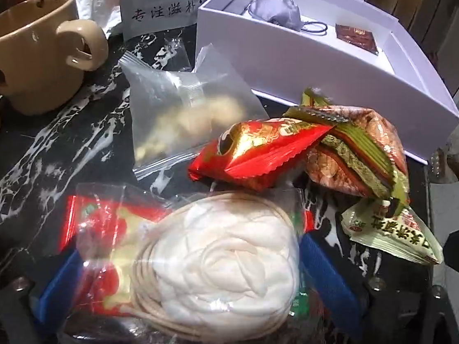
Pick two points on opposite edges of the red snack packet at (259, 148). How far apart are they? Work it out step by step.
Actual size ≈ 2.6 cm
Opposite edges: (236, 123), (281, 172)
Apparent size = √((281 - 236)² + (172 - 123)²) = 67 px
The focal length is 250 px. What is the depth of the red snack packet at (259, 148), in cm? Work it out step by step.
Depth = focal length · actual size / apparent size = 250 · 2.6 / 67 = 9.7 cm
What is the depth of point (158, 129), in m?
0.143
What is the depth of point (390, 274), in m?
0.107
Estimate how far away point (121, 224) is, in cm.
11.4
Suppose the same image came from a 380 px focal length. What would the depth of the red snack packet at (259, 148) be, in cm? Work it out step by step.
Depth = focal length · actual size / apparent size = 380 · 2.6 / 67 = 14.7 cm
